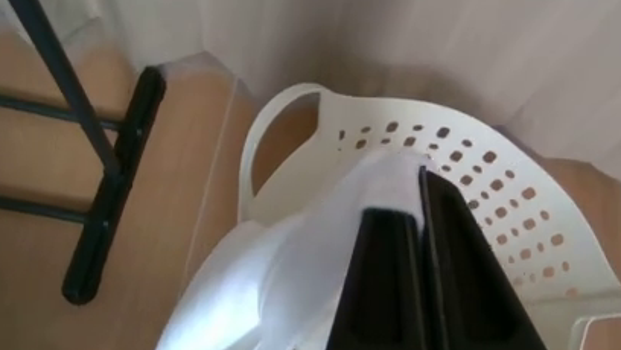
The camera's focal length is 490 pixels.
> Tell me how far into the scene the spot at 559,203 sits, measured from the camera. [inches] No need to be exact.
The depth is 23 in.
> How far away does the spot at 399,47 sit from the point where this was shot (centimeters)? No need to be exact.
I'd say 73 cm.
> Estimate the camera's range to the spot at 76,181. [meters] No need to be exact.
The camera is 0.84 m from the spot at 76,181.
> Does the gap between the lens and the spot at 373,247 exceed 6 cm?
yes
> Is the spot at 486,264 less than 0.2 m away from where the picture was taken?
yes
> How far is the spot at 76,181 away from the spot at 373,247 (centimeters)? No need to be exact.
Best guess: 84 cm.
